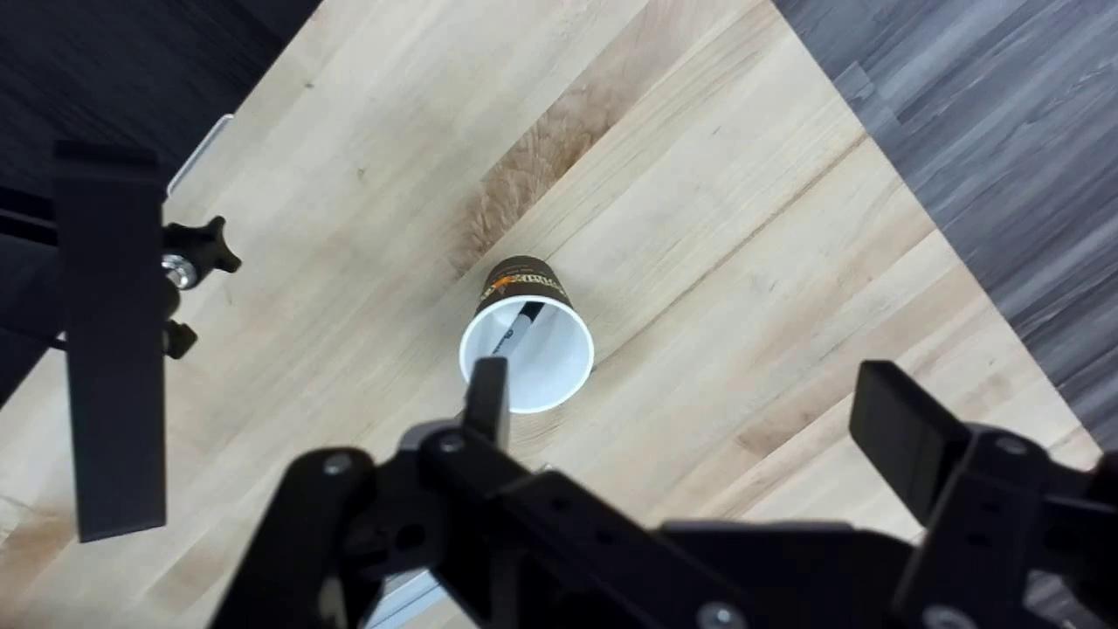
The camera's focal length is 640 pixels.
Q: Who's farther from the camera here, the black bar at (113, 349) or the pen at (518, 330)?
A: the pen
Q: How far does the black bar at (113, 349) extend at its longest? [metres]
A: about 0.167 metres
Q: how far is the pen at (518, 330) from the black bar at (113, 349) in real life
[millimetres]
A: about 249 millimetres
